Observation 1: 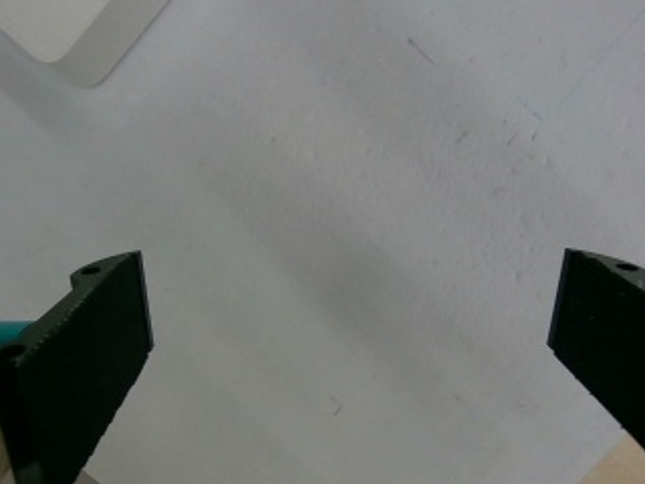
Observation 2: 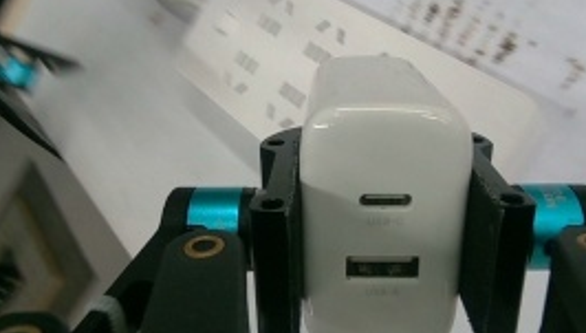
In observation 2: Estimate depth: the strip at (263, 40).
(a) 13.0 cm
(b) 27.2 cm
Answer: b
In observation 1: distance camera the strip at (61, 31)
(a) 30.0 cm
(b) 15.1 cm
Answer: b
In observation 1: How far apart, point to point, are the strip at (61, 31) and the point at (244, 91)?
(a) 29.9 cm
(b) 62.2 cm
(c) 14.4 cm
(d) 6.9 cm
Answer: d
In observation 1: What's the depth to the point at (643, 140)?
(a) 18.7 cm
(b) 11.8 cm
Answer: a
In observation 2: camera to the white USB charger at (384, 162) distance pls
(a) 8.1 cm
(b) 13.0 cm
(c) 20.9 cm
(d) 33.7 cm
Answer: a
